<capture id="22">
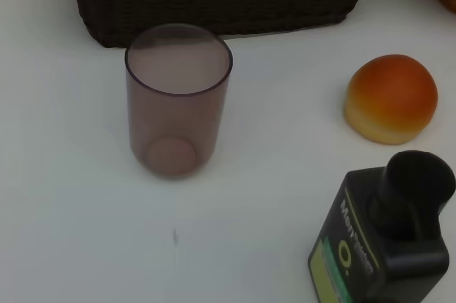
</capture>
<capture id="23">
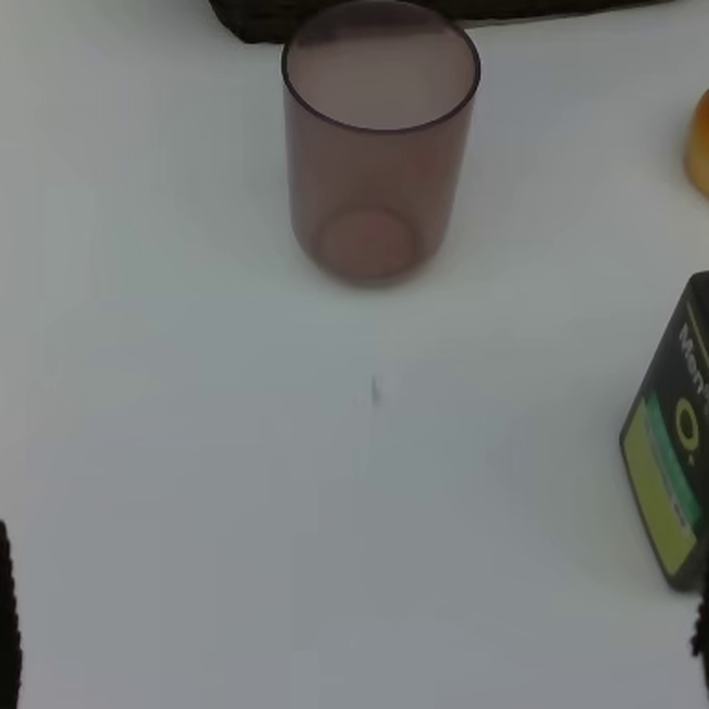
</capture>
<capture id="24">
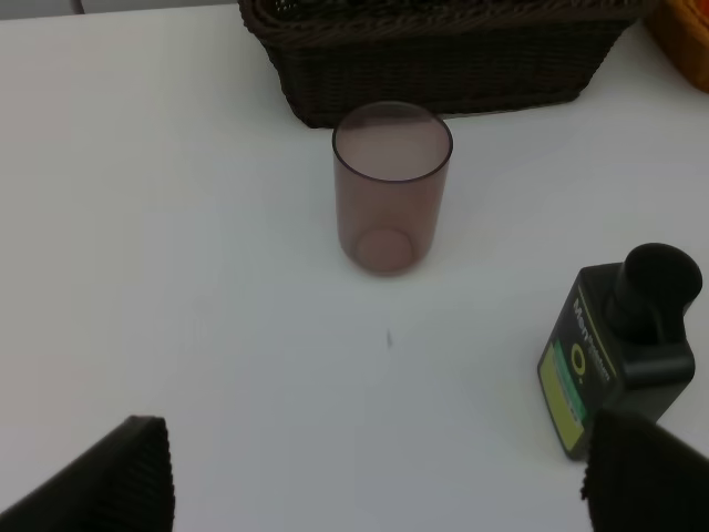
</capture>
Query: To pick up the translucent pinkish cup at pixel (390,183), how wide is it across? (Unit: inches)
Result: 2.4
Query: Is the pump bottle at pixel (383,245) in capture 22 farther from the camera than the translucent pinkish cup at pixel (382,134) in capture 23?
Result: no
